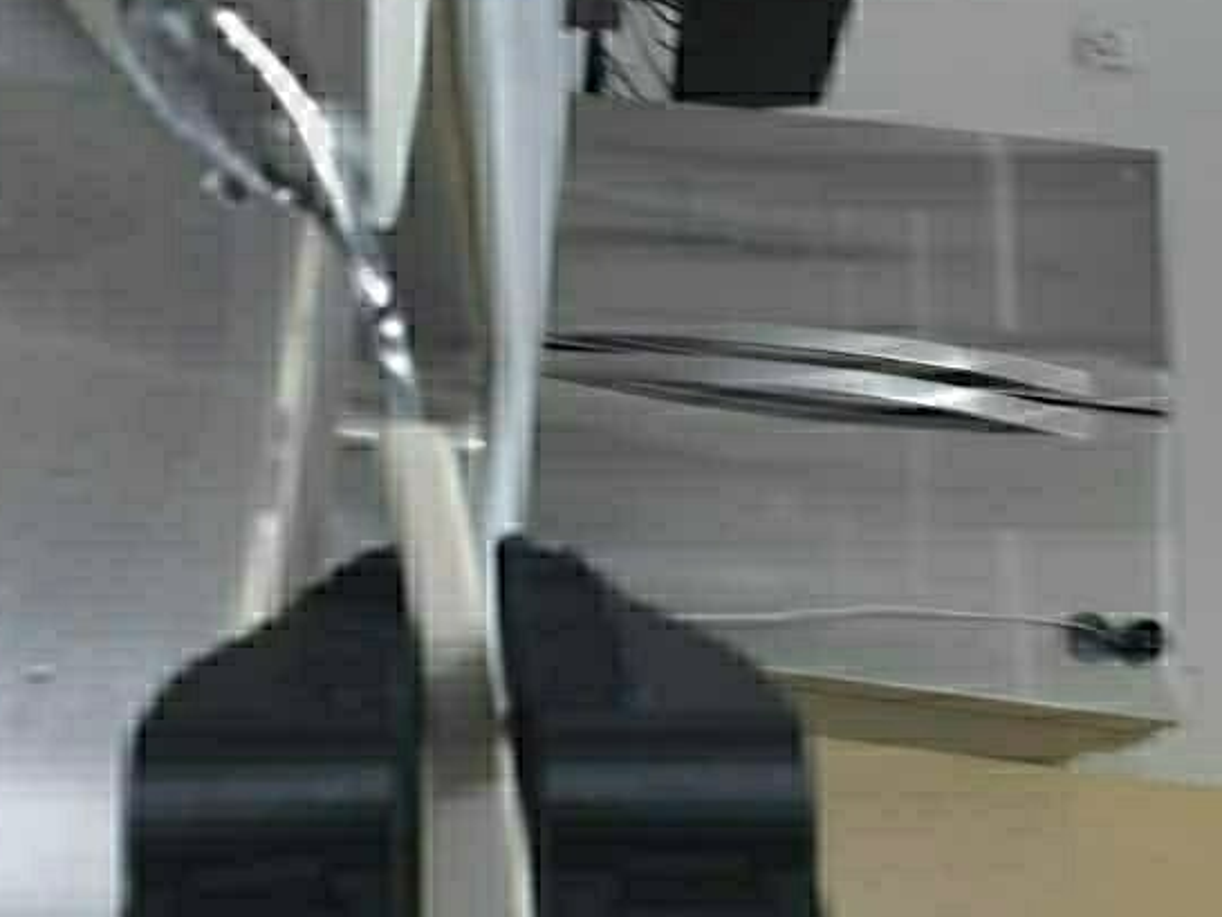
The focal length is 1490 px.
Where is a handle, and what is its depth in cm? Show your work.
Position in the image: (911, 357)
Edges: (594, 329), (1087, 375)
Size in the image = √((1087 - 594)² + (375 - 329)²) = 495 px
Actual size ≈ 61.8 cm
Depth = focal length · actual size / size in the image = 1490 · 61.8 / 495 = 186.0 cm
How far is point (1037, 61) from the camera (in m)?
2.535
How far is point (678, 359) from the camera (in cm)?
188.8
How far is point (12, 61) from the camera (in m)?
0.321
